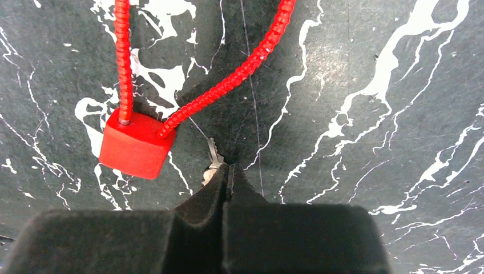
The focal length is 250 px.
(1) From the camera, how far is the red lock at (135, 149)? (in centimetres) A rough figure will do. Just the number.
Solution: 13
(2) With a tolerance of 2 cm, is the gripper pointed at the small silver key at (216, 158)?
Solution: Yes
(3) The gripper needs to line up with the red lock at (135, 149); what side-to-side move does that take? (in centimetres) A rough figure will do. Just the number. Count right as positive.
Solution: -5
